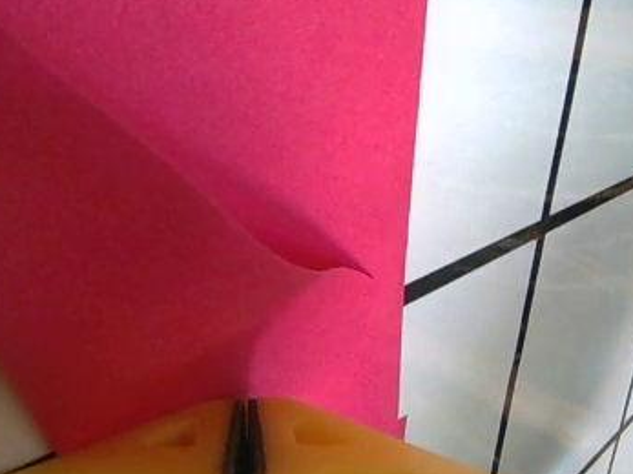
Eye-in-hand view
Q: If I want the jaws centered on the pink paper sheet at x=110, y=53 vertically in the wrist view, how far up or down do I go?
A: Up: 0.05 m
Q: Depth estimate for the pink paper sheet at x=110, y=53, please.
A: 0.06 m
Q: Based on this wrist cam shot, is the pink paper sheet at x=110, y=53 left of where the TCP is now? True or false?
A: True
